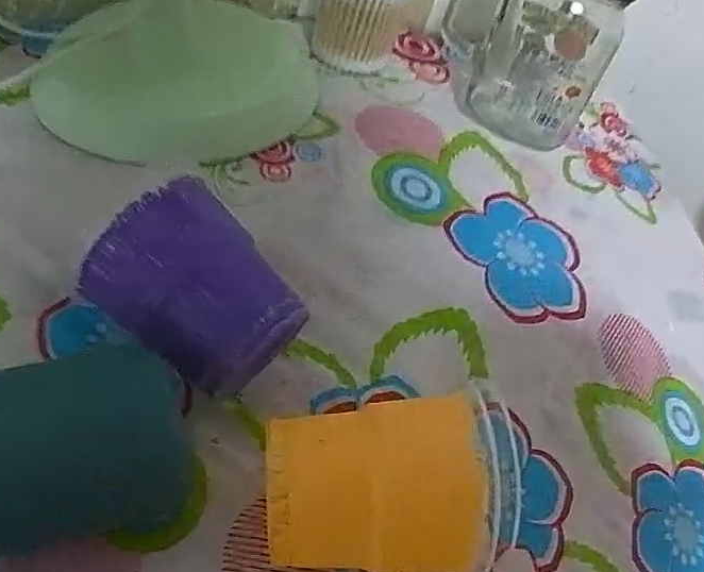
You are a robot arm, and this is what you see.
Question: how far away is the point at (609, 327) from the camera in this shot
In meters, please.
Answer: Estimated at 0.355 m.

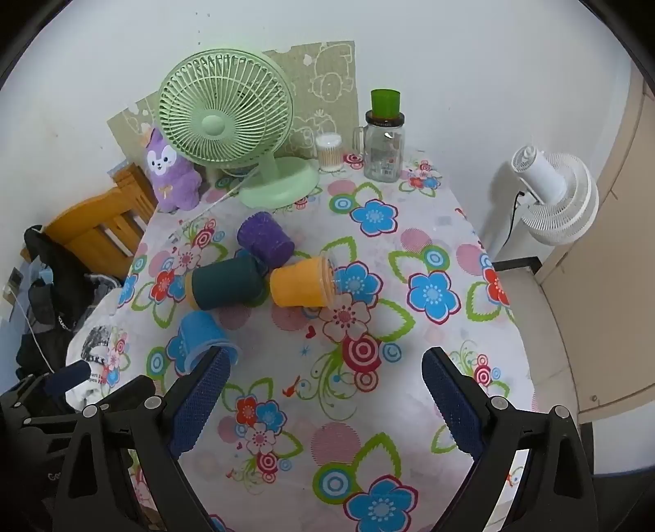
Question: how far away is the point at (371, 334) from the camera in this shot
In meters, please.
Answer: Estimated at 0.320 m.

